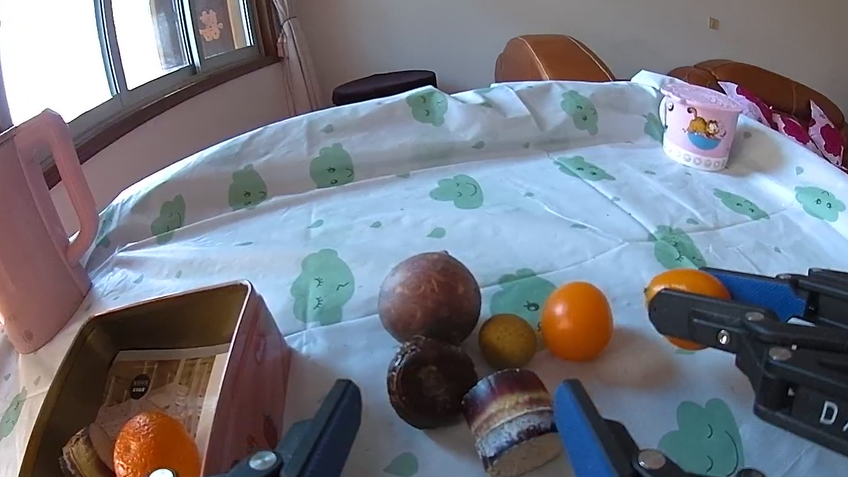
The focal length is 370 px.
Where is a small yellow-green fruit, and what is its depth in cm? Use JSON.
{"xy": [509, 342], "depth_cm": 16.1}
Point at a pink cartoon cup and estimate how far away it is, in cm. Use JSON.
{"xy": [699, 116], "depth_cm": 30.4}
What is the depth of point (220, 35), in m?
1.325
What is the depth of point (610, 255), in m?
0.228
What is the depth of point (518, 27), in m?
1.908
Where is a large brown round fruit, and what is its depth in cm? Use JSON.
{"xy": [428, 295], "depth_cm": 15.5}
